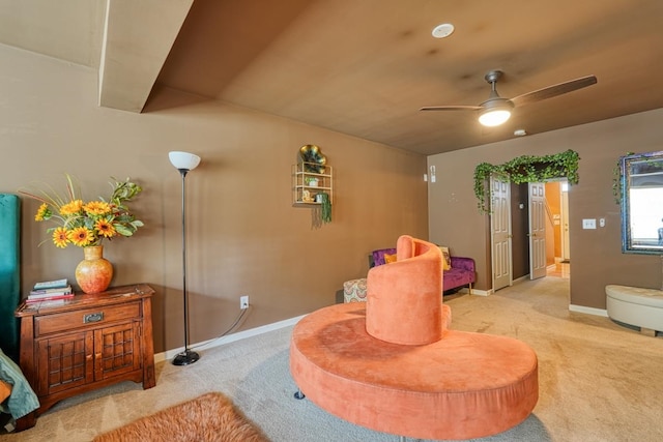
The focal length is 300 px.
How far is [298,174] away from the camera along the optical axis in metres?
3.70

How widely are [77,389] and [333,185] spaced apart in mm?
3165

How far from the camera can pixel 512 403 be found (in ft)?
3.77

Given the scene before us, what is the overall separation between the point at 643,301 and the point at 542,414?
93.8 inches

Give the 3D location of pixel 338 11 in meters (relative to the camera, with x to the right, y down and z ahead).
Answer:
(0.04, -1.26, 1.81)

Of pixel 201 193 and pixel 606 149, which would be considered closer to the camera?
pixel 201 193

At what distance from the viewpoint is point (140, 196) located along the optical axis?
2652 mm

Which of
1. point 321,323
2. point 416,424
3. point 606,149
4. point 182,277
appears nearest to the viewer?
point 416,424

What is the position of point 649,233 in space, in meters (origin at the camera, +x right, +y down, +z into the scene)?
(3.76, 0.15, 3.54)

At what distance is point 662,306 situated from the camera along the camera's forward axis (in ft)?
10.00

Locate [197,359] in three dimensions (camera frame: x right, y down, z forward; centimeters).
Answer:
(-121, 125, 269)

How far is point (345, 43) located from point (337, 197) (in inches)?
87.3

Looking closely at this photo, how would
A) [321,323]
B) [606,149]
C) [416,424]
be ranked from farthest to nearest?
[606,149] → [321,323] → [416,424]

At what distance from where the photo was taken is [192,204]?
2.93m

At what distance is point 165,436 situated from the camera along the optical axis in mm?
1702

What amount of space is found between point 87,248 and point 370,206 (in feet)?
11.1

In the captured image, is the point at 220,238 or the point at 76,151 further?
the point at 220,238

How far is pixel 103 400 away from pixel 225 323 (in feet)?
3.73

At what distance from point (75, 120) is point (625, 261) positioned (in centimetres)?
597

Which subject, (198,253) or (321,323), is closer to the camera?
(321,323)

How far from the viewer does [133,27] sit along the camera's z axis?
1.57 m

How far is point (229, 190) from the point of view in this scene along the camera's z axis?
10.4ft

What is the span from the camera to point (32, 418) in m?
1.83
